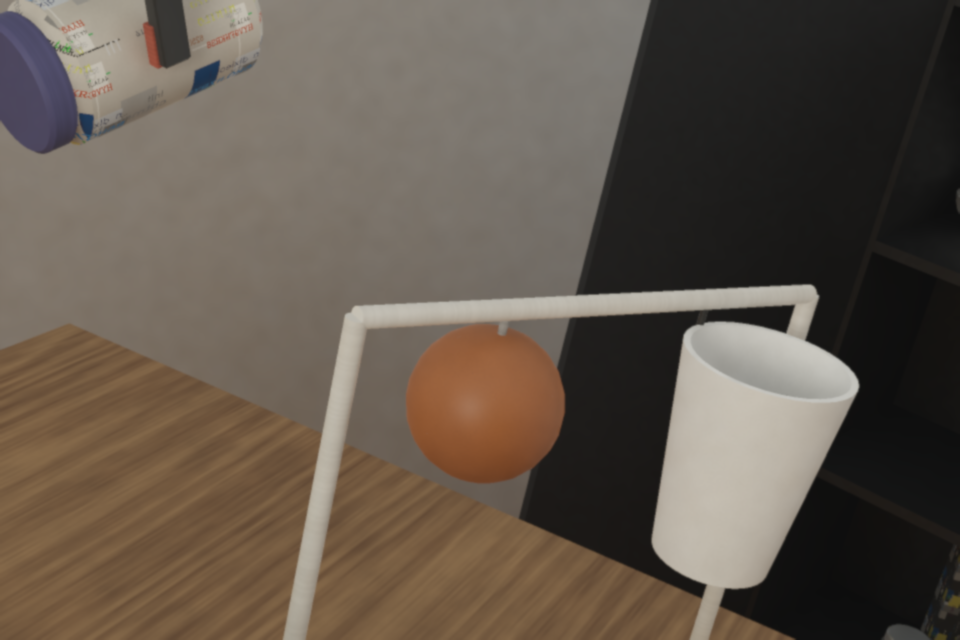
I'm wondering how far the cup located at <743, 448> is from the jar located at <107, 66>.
Between the jar located at <107, 66> and the cup located at <743, 448>, the distance is 32.7cm.
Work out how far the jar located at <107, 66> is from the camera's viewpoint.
The depth of the jar located at <107, 66> is 66.3cm.
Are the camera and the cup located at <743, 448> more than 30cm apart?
yes
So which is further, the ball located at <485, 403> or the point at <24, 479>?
Of the pair the ball located at <485, 403> and the point at <24, 479>, the one farther out is the point at <24, 479>.
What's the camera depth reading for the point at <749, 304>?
The depth at the point at <749, 304> is 67.0cm.
